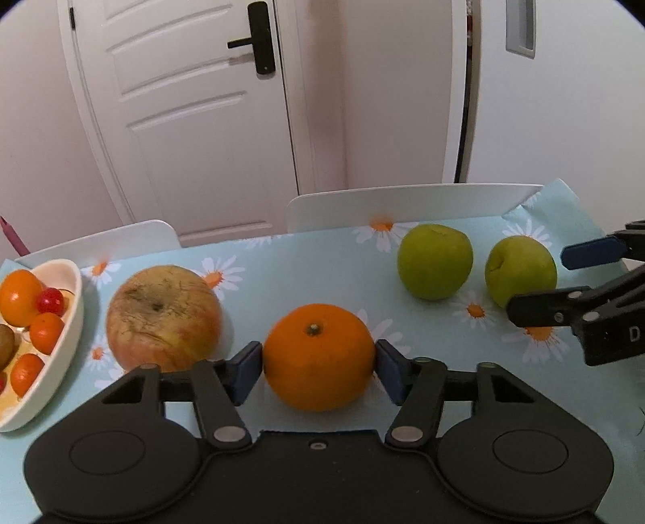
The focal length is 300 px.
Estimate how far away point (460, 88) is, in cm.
24.0
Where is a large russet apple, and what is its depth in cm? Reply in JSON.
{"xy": [163, 317], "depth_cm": 13.7}
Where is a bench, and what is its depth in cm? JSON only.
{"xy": [306, 278], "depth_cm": 22.5}
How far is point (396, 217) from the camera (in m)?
0.258
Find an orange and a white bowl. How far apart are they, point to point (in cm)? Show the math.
Orange: pixel (319, 357), depth: about 12.4 cm
White bowl: pixel (75, 319), depth: about 17.3 cm
Difference across the image: about 18.6 cm
Depth difference = 17.3 - 12.4 = 4.9 cm
Straight-line distance = sqrt(difference across the image^2 + depth difference^2) = sqrt(18.6^2 + 4.9^2) = 19.2 cm
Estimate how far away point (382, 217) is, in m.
0.258
